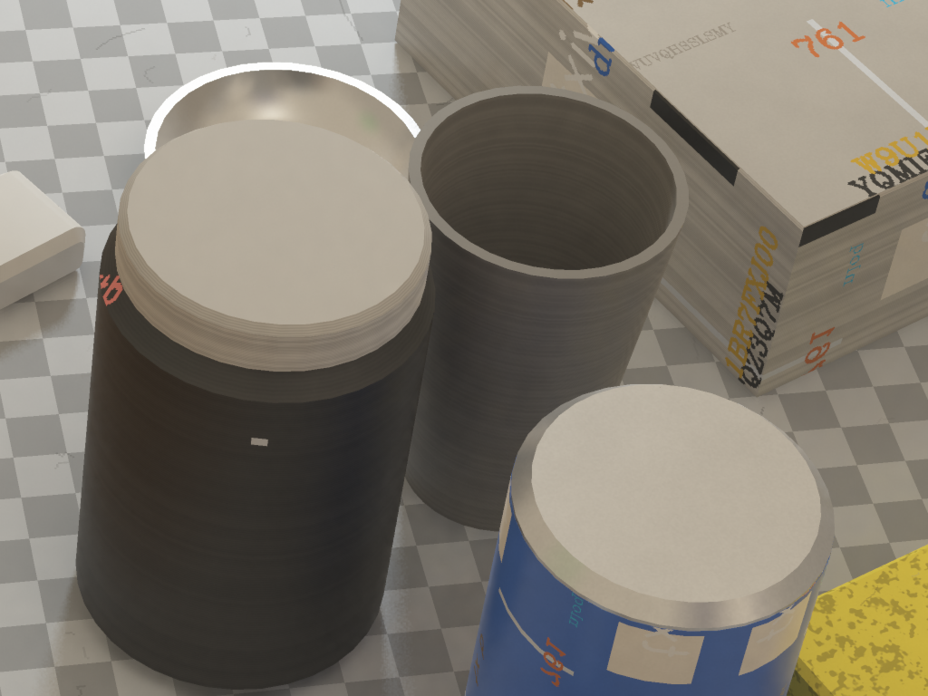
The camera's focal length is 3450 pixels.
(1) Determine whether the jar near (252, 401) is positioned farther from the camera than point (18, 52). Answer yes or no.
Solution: no
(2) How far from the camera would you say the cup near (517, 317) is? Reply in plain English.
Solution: It's 84.0 centimetres away.
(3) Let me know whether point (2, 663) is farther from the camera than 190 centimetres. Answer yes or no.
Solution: no
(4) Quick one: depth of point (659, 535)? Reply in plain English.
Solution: Maybe 76.4 centimetres.
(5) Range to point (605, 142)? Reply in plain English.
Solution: Depth: 87.9 centimetres.
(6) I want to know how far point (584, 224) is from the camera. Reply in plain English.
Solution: About 89.5 centimetres from the camera.
